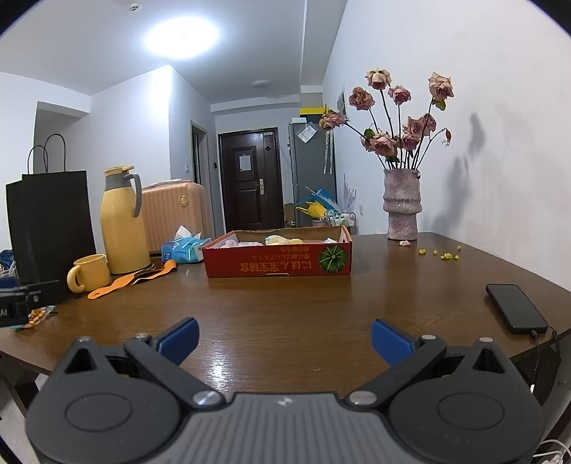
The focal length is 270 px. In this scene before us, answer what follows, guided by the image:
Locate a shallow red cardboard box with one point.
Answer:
[278, 262]

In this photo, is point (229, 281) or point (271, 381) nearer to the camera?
point (271, 381)

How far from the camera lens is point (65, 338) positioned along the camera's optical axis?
319 millimetres

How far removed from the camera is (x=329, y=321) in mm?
369

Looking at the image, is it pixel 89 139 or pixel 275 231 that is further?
pixel 89 139

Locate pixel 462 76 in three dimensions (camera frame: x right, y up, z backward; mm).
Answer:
(564, 582, -557)

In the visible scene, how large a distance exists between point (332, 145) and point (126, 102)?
2.822 metres

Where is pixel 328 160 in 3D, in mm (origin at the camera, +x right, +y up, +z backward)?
(534, 1245, -3228)

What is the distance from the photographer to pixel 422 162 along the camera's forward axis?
3.279 ft

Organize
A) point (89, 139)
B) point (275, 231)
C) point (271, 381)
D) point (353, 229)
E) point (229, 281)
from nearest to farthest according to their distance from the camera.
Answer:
point (271, 381)
point (229, 281)
point (275, 231)
point (353, 229)
point (89, 139)

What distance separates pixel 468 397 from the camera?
1.93 inches

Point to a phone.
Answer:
[516,309]

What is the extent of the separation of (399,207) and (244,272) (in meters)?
0.547

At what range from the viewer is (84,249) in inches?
24.18

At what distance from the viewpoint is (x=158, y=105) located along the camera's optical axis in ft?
8.566

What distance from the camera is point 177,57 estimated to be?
2.351m

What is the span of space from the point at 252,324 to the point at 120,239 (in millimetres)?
527

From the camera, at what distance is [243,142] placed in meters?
4.811

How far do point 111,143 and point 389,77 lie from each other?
3.469 m
